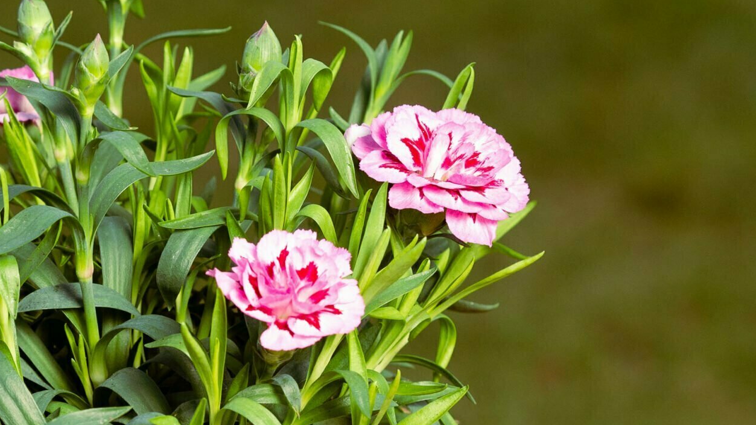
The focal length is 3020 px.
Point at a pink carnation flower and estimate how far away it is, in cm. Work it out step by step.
Pixel: (443, 167)
Endpoints: (350, 127), (522, 207)
Size in pixels = sqrt((522 - 350)^2 + (207 - 127)^2) = 190 px
True size ≈ 3.8 cm
Distance from the camera = focal length * true size / size in pixels = 3020 * 3.8 / 190 = 60.4 cm
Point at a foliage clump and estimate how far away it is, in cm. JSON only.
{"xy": [106, 345], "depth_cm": 63.3}
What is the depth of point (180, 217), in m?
0.635
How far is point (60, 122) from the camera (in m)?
0.632
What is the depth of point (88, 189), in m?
0.626
